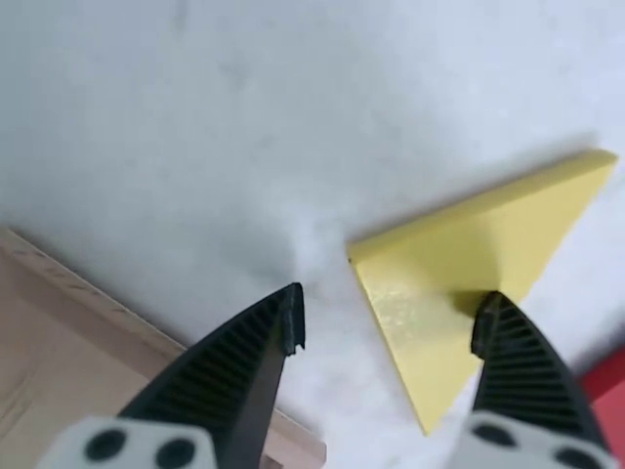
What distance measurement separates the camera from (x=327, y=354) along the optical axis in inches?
6.11

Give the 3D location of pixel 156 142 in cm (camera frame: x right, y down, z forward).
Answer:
(-4.3, -2.4, 12.6)

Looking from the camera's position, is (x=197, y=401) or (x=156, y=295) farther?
(x=156, y=295)

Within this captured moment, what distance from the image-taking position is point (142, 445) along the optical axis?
0.239ft

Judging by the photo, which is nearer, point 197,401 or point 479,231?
point 197,401

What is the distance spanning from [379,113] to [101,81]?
0.076 metres

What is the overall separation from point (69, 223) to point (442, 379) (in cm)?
13.1

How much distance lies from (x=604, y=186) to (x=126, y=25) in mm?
139

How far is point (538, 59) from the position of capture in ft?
0.379

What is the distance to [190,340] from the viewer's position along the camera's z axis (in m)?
0.154

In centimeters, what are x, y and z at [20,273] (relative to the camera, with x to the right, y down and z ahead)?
(-8.6, 1.4, 13.5)

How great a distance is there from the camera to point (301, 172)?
0.130 m

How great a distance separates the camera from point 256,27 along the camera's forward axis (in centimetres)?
11.5

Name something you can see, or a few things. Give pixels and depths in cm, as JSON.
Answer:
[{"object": "wooden tray", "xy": [39, 370], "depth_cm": 14.9}, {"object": "yellow triangle", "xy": [460, 264], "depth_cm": 13.0}]

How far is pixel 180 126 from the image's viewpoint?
125 millimetres

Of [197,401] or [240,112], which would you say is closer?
[197,401]

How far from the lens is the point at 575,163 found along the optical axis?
123 millimetres

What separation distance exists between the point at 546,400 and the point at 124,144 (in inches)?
4.71
